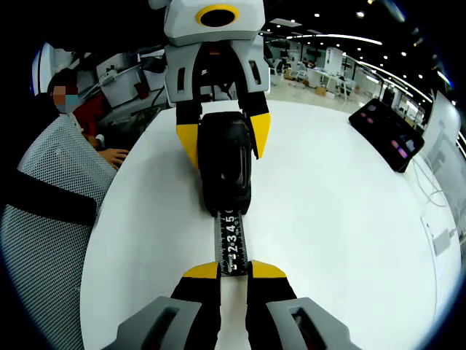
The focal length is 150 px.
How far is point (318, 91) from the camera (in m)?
2.93
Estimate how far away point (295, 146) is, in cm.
23.5
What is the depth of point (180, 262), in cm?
12.6
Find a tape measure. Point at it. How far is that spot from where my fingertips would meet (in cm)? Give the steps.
Where the fingertips would meet: at (239, 256), depth ≈ 12.5 cm
Tape measure: at (230, 242), depth ≈ 12.9 cm
Forward = object depth − fingertip depth = 12.9 − 12.5 = 0.4 cm
Right of the fingertips ≈ -0.8 cm
Down from the fingertips ≈ -1.2 cm
Distance = √(forward² + right² + down²) = √(0.4² + (-0.8)² + (-1.2)²) = 1.5 cm
